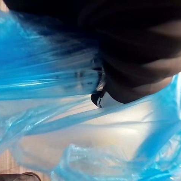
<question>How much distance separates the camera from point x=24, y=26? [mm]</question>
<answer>Around 122 mm</answer>
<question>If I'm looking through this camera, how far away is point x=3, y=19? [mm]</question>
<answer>Around 155 mm</answer>
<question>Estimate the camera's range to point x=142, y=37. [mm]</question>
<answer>Around 63 mm</answer>
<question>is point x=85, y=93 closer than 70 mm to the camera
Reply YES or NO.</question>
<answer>NO</answer>
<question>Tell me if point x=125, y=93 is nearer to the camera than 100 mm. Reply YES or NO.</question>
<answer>YES</answer>
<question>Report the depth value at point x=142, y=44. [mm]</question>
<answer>Around 66 mm</answer>
